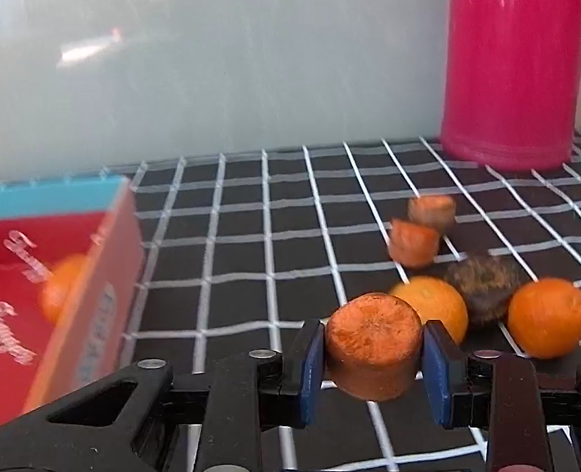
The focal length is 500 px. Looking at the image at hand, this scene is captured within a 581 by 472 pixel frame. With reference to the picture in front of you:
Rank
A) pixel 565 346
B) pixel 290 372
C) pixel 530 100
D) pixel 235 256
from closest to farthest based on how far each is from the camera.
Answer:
pixel 290 372 < pixel 565 346 < pixel 235 256 < pixel 530 100

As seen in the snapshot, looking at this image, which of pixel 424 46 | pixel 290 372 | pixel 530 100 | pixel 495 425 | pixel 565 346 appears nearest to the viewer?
pixel 495 425

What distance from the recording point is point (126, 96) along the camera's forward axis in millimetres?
476

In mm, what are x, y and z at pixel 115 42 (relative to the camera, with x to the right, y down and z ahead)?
(-178, -184, 449)

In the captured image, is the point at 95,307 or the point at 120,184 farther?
the point at 120,184

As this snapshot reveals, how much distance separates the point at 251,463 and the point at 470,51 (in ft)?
1.337

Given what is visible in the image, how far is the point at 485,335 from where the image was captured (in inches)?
9.26

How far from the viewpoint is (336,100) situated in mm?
493

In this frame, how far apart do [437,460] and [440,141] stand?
1.156ft

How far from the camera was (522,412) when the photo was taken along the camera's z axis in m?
0.075

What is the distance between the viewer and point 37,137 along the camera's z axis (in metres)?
0.486

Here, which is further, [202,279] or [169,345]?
[202,279]

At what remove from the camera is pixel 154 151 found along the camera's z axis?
19.85 inches

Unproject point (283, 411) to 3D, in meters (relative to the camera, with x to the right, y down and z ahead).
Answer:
(-0.002, 0.036, 0.099)

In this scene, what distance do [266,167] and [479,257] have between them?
23.3cm

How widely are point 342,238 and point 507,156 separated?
7.24 inches

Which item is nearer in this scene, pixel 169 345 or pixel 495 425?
pixel 495 425

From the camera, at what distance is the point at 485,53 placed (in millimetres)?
381

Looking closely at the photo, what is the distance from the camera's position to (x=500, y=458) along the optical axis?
0.064 meters

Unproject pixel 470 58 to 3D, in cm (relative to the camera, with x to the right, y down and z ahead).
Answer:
(15.2, -15.3, 39.5)

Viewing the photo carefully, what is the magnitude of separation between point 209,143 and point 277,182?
0.130 m

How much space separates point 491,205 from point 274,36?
260 millimetres

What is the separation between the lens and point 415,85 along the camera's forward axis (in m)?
0.488
